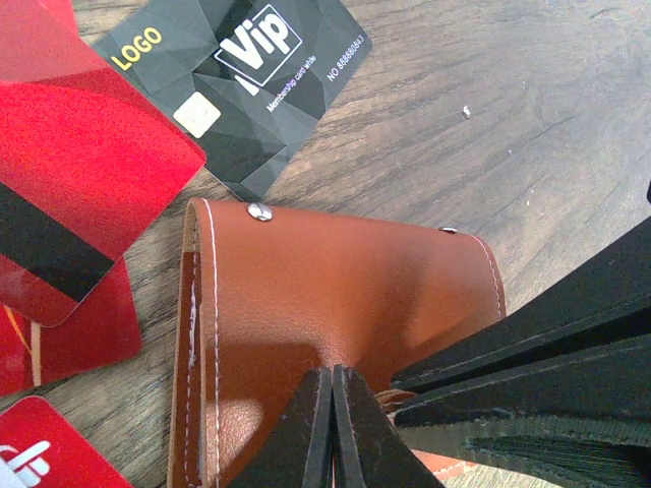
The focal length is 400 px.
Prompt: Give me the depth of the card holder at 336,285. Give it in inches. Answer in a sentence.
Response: The card holder at 336,285 has a depth from the camera of 4.1 in.

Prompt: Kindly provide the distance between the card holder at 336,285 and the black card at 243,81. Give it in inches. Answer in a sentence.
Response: Between the card holder at 336,285 and the black card at 243,81, the distance is 2.5 in.

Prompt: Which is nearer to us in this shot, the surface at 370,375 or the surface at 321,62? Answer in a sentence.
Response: Between the surface at 370,375 and the surface at 321,62, the one that comes first in depth is the surface at 370,375.

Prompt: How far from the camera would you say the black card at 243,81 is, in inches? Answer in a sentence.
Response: The distance from the camera to the black card at 243,81 comes out to 4.5 in.

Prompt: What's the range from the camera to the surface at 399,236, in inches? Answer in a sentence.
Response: Along the camera's viewing axis, the surface at 399,236 is 4.8 in out.

